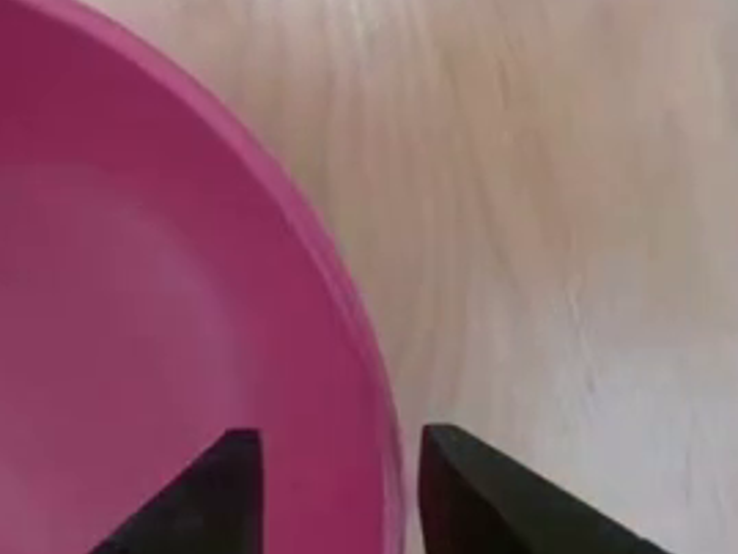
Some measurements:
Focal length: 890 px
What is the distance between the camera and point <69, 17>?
About 114 mm.
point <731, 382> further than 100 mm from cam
yes
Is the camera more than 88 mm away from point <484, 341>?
yes
